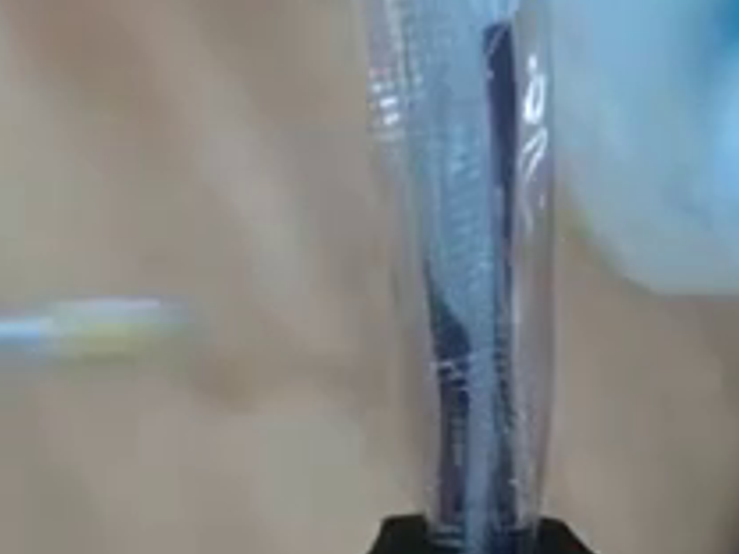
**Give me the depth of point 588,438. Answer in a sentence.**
From the lens, point 588,438 is about 361mm away.

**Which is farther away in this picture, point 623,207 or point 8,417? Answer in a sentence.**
Looking at point 623,207 and point 8,417, the one further back is point 623,207.

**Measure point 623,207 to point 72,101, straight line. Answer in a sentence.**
The segment joining point 623,207 and point 72,101 has a length of 169mm.

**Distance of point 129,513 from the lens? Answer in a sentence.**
The z-distance from the camera to point 129,513 is 321mm.

